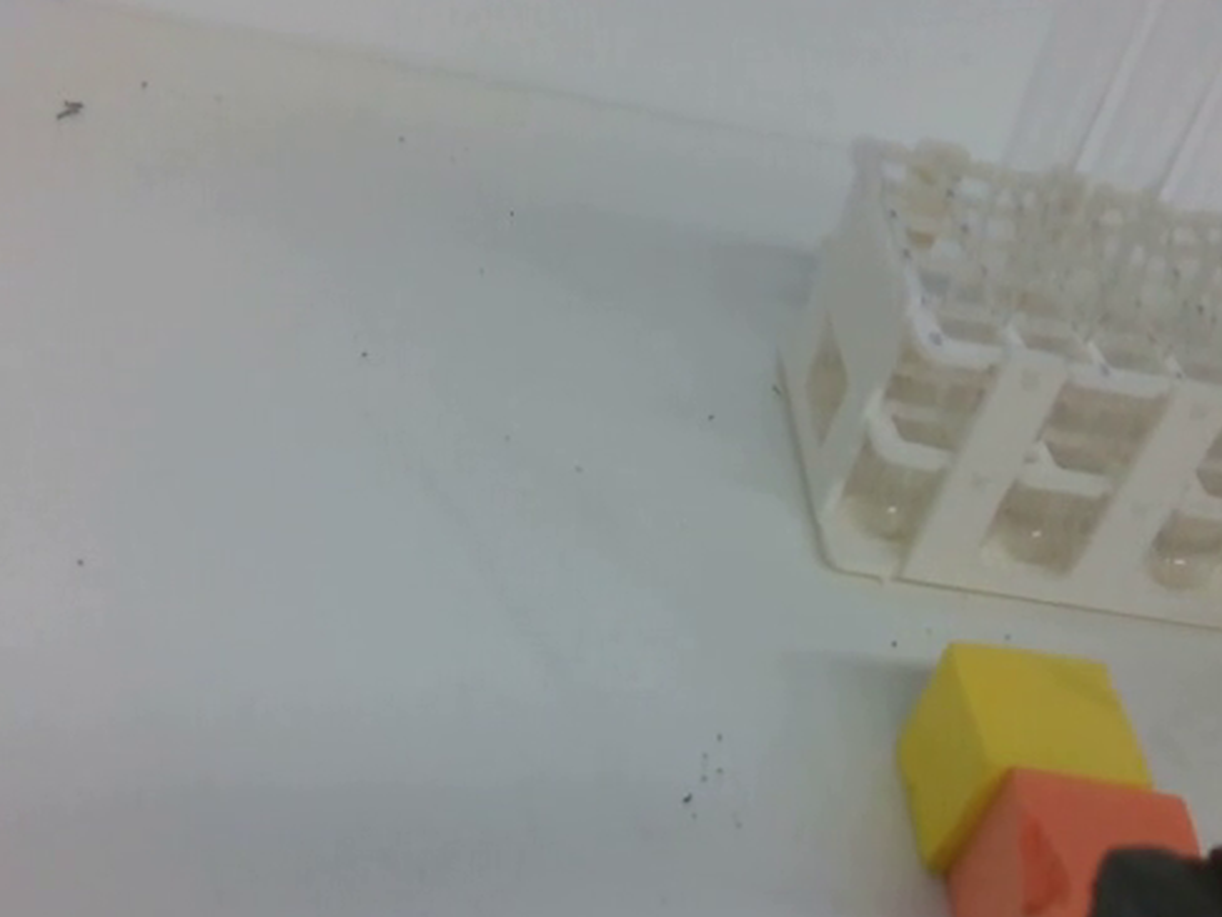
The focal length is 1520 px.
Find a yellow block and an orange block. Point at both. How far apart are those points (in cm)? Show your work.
Yellow block: at (1000, 707), depth: about 32.0 cm
Orange block: at (1022, 875), depth: about 29.2 cm
Difference in the image plane: about 3.0 cm
Depth difference = 32.0 - 29.2 = 2.8 cm
Straight-line distance = sqrt(difference in the image plane^2 + depth difference^2) = sqrt(3.0^2 + 2.8^2) = 4.1 cm
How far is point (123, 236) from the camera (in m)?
0.465
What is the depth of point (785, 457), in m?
0.452
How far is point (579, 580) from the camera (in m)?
0.381
